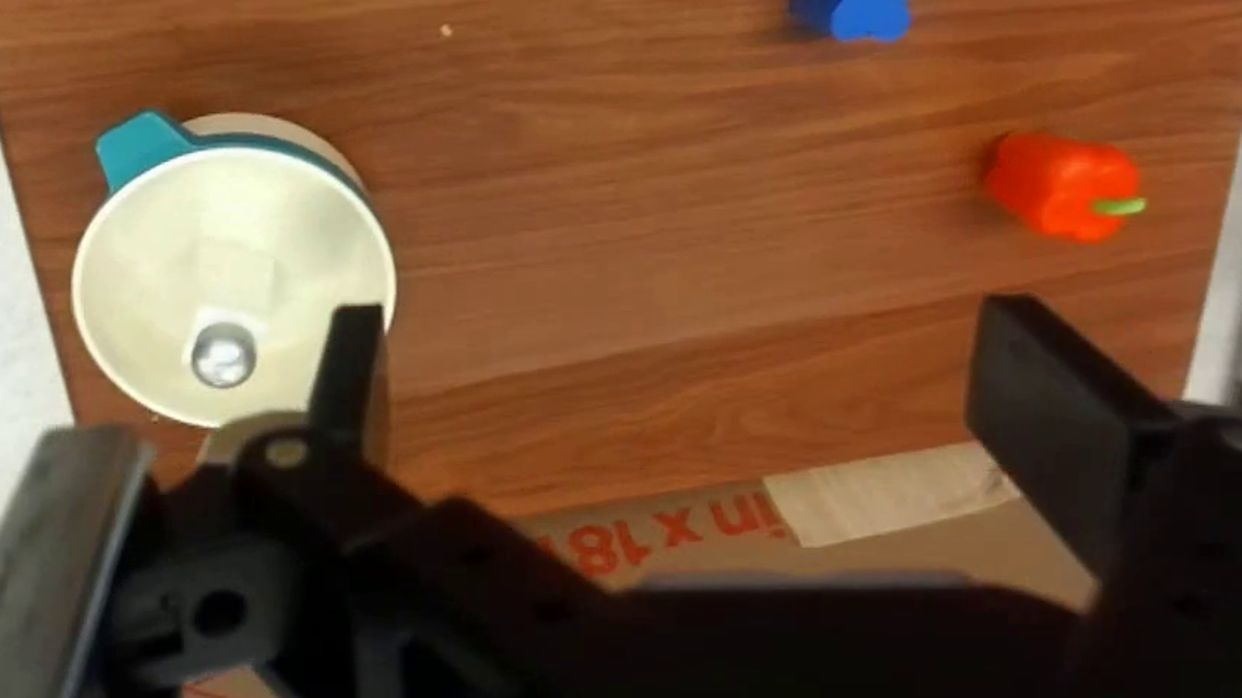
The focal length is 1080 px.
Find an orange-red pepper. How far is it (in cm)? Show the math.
Position in the image: (1061, 181)
Edges: (988, 172), (1145, 204)
Apparent size = √((1145 − 988)² + (204 − 172)²) = 160 px
True size ≈ 7.1 cm
Depth = focal length × true size / apparent size = 1080 × 7.1 / 160 = 47.9 cm
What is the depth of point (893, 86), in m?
0.51
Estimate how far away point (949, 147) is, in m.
0.54
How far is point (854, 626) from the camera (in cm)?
9.2
